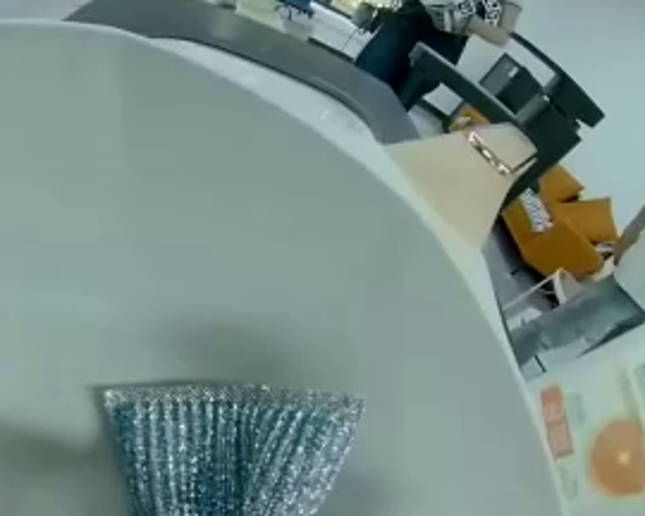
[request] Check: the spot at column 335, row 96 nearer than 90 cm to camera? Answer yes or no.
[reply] Yes.
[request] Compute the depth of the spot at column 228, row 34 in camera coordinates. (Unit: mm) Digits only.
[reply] 491
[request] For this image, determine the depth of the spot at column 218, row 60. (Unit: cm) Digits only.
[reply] 43.8
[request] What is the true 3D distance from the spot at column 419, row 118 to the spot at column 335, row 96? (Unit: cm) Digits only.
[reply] 373.6
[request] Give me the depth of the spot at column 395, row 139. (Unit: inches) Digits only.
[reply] 19.9
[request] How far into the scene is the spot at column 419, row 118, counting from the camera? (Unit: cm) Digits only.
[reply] 390.4
